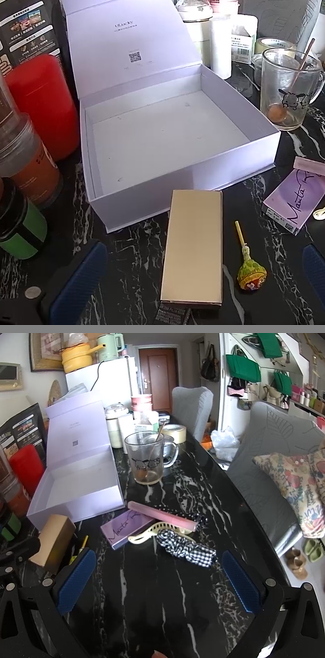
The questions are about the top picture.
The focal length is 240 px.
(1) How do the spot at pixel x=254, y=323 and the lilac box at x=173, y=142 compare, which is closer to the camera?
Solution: The spot at pixel x=254, y=323
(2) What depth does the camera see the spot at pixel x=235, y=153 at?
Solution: 24.0 centimeters
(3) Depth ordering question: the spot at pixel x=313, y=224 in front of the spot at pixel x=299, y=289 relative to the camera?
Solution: Nope
